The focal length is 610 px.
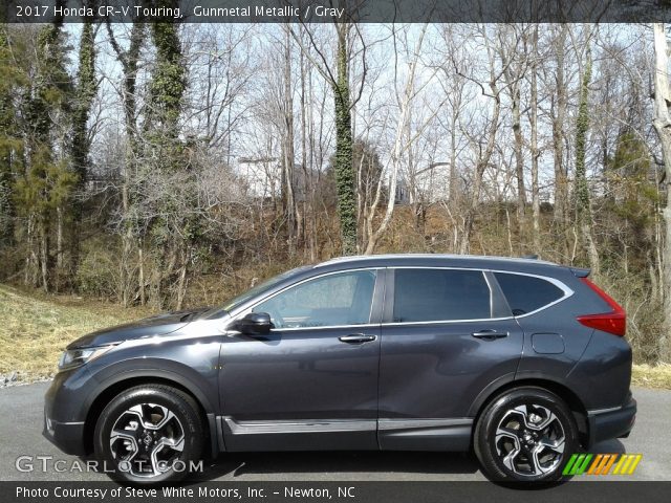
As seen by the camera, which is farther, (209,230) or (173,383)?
(209,230)

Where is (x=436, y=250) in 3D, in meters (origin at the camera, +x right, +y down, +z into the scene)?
(4.25, -0.02, 25.73)

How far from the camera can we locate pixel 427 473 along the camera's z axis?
478 cm

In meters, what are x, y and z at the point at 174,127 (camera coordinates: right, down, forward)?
(-5.59, -4.32, 21.28)

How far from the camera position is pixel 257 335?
4.55 meters

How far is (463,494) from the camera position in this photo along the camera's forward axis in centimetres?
441

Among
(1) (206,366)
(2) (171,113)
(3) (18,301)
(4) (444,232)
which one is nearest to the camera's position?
(1) (206,366)

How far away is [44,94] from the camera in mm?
23500

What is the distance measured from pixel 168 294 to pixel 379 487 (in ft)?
61.7

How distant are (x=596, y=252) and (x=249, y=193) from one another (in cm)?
1552

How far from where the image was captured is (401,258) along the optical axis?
16.3 ft

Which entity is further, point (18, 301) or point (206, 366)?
point (18, 301)

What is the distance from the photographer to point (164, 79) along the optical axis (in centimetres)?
2155

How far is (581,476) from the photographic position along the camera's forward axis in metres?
4.77

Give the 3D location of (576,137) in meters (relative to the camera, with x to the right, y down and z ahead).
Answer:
(9.91, -4.68, 25.22)

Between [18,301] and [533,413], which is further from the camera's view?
[18,301]

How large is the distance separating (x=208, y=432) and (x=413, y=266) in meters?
2.01

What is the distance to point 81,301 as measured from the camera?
22.6m

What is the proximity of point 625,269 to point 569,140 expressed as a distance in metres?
7.07

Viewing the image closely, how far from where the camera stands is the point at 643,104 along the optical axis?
94.2ft

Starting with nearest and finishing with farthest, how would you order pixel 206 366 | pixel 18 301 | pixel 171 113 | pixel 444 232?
pixel 206 366 < pixel 18 301 < pixel 171 113 < pixel 444 232

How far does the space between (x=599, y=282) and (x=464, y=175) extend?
36.3ft

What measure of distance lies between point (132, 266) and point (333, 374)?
19417 mm
